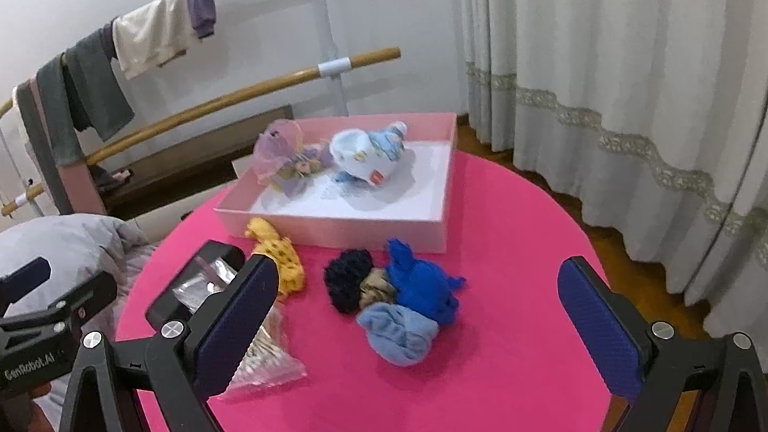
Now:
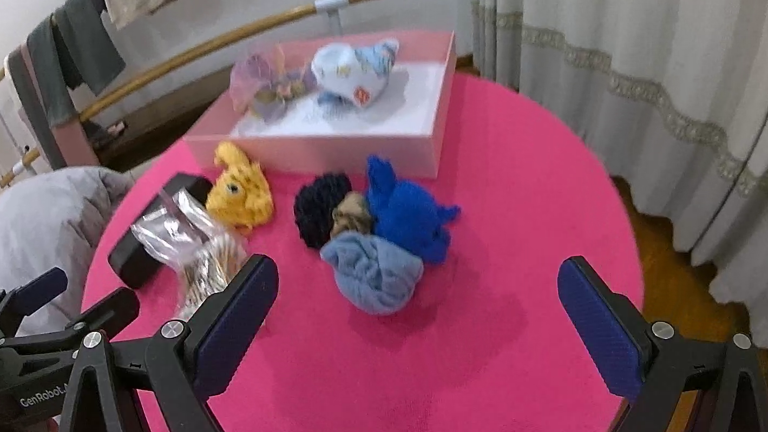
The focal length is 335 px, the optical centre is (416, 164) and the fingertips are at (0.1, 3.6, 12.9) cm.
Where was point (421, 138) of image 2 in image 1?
[433, 222]
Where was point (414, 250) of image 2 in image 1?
[431, 315]
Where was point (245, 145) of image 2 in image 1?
[273, 221]
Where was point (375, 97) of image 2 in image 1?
[387, 178]
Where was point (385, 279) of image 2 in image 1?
[409, 339]
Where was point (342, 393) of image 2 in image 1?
[375, 427]
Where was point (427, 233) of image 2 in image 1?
[441, 301]
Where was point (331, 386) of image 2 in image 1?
[366, 422]
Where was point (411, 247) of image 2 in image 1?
[429, 313]
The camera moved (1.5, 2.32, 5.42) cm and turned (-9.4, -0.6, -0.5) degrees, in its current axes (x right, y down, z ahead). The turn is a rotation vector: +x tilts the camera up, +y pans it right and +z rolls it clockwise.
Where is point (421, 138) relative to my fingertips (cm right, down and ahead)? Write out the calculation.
Same point in image 1: (433, 222)
Lens distortion: small
With the camera's turn undone = (433, 222) rotated by (9.4, 0.6, 0.5) degrees = (436, 167)
Disparity in y = 167 - 138 = 29 px
Pixels from centre = 167 - 164 = 3 px
Depth = (focal length * move down - pixels from centre * move ahead) / disparity = (335 * 2.32 - 3 * 5.42) / 29 = (777.2 - 16.26) / 29 = 760.94 / 29 = 26.2 cm
Right of the camera = (x - centre x) * depth / focal length = (421 - 416) * 26.2 / 335 = 0.4 cm
Down from the camera = (y - centre y) * depth / focal length = (138 - 164) * 26.2 / 335 = -2.0 cm
Offset = (right, down, depth) - fingertips = (0.4, -2.0, 26.2) - (0.1, 3.6, 12.9) = (0.3, -5.6, 13.3) cm
Between the fingers? no
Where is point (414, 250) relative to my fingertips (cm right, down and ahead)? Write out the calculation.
Same point in image 1: (431, 315)
Lens distortion: small
With the camera's turn undone = (431, 315) rotated by (9.4, 0.6, 0.5) degrees = (433, 253)
Disparity in x = 433 - 414 = 19 px
Pixels from centre = 433 - 416 = 17 px
Depth = (focal length * move right - pixels from centre * move ahead) / disparity = (335 * 1.5 - 17 * 5.42) / 19 = (502.5 - 92.14) / 19 = 410.36 / 19 = 21.6 cm
Right of the camera: about -0.1 cm
Down from the camera: about 5.7 cm
Offset = (right, down, depth) - fingertips = (-0.1, 5.7, 21.6) - (0.1, 3.6, 12.9) = (-0.2, 2.1, 8.7) cm
Between the fingers? no
